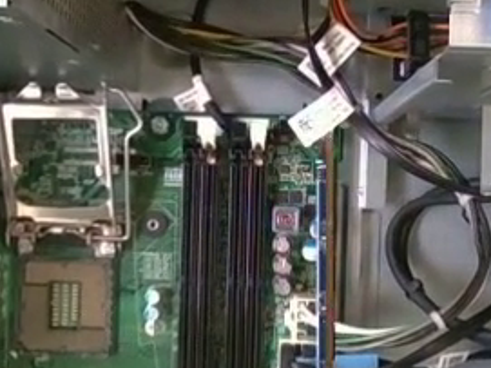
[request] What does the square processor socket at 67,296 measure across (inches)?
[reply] 1.6
